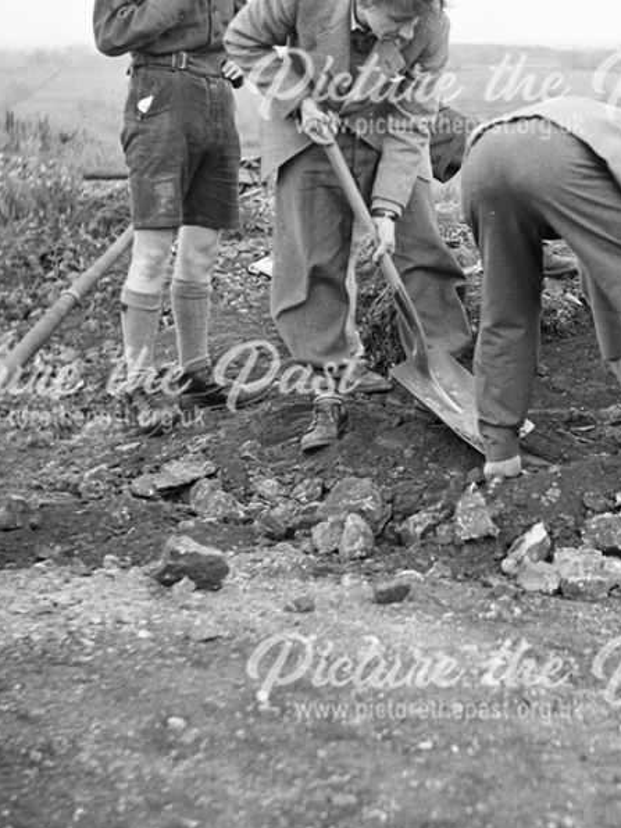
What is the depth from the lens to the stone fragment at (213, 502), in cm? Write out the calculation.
Edge pixels: (189, 505), (242, 505)
Real size parallel to the image plane ≈ 15.5 cm
Size in pixels = 242 - 189 = 53 px
Focal length ≈ 1450 px
Depth = focal length · real size / size in pixels = 1450 · 15.5 / 53 = 424.1 cm
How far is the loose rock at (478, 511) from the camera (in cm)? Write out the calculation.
Edge pixels: (470, 487), (470, 542)
Real size parallel to the image plane ≈ 14.8 cm
Size in pixels = 542 - 487 = 55 px
Depth = focal length · real size / size in pixels = 1450 · 14.8 / 55 = 390.2 cm
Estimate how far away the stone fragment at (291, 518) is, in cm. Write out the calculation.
Edge pixels: (259, 528), (317, 505)
Real size parallel to the image plane ≈ 17.7 cm
Size in pixels = √((317 - 259)² + (528 - 505)²) = 62 px
Depth = focal length · real size / size in pixels = 1450 · 17.7 / 62 = 414.0 cm
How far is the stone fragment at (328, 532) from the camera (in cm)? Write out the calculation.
Edge pixels: (328, 516), (328, 555)
Real size parallel to the image plane ≈ 10.6 cm
Size in pixels = 555 - 516 = 39 px
Depth = focal length · real size / size in pixels = 1450 · 10.6 / 39 = 394.1 cm
